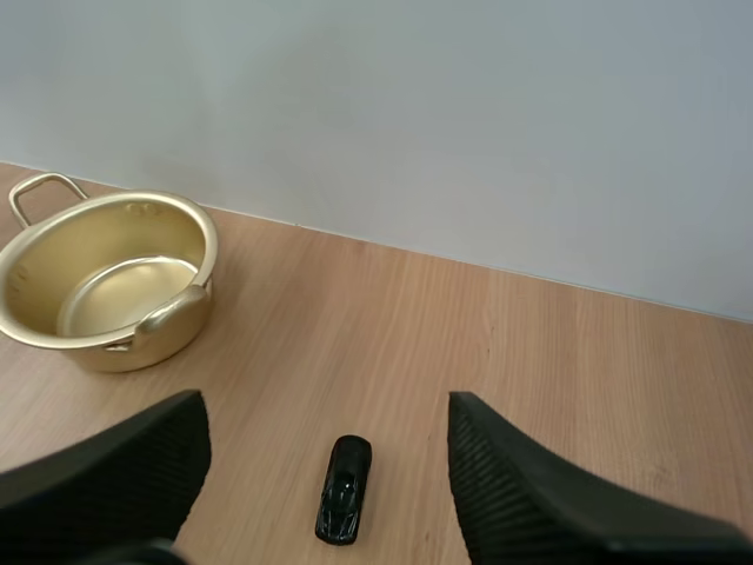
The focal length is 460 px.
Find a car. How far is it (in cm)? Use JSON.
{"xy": [342, 489], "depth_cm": 29.5}
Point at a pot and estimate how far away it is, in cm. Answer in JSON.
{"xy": [107, 280], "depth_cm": 40.9}
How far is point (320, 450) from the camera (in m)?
0.329
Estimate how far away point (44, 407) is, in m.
0.343
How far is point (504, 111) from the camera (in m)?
0.332
